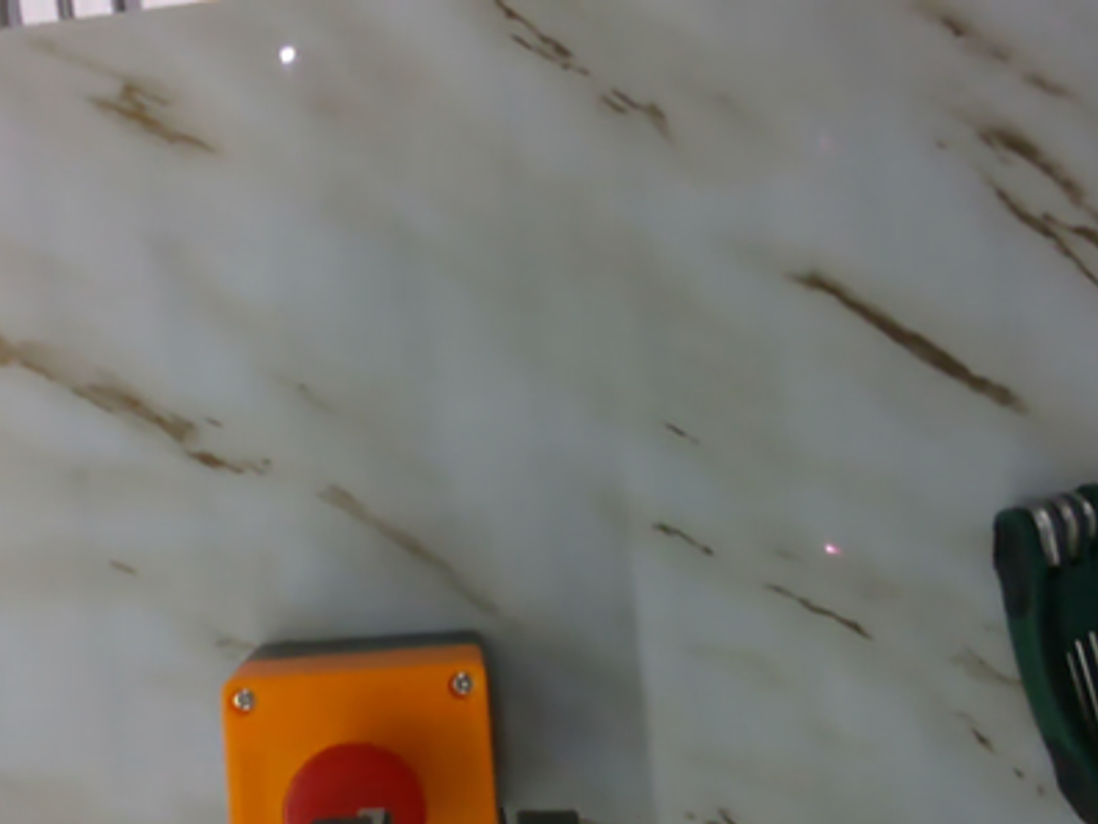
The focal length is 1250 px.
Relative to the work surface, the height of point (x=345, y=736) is six centimetres.
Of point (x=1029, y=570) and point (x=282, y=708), point (x=282, y=708) is higher.
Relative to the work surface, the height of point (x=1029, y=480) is zero centimetres.
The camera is forty-two centimetres above the work surface.
